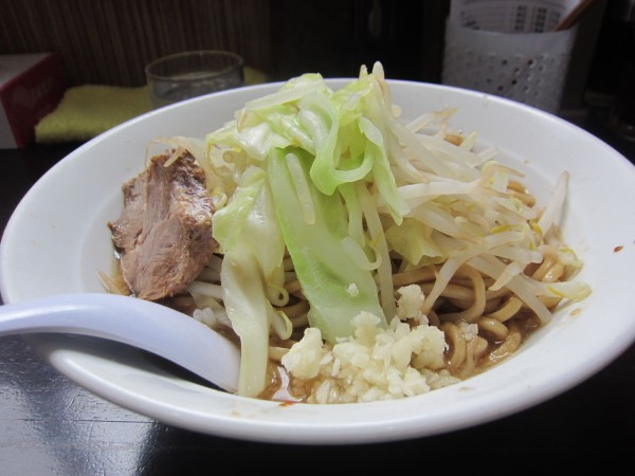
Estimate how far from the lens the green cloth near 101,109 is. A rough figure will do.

Approximately 21 inches

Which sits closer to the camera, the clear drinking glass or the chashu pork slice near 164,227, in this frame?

The chashu pork slice

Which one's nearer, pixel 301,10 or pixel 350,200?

Pixel 350,200

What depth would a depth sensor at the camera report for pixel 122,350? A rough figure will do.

Approximately 11 inches

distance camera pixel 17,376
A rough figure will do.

Approximately 13 inches

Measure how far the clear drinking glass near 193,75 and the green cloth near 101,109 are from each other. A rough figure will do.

Approximately 3 inches

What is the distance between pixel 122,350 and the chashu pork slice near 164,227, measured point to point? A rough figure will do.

Approximately 3 inches

